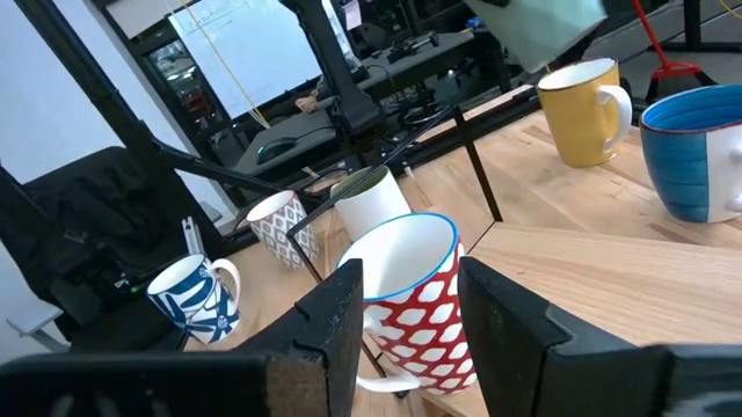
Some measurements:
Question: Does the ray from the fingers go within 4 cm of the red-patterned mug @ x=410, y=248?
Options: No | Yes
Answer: No

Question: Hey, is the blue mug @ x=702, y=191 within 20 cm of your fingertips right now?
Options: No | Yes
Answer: No

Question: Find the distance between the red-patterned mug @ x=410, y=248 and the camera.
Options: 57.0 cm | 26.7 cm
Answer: 26.7 cm

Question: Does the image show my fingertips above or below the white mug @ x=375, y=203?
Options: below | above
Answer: below

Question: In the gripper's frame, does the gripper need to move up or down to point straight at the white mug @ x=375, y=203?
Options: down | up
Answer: down

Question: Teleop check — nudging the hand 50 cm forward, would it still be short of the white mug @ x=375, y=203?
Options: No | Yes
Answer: No

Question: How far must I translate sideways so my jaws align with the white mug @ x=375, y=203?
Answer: Left by 1.6 cm

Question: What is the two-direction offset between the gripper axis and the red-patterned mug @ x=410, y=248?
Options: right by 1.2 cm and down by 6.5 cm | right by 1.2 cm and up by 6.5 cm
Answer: right by 1.2 cm and down by 6.5 cm

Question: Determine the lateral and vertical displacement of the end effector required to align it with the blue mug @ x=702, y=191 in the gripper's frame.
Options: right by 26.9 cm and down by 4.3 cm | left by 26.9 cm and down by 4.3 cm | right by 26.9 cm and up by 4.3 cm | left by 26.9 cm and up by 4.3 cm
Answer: right by 26.9 cm and down by 4.3 cm

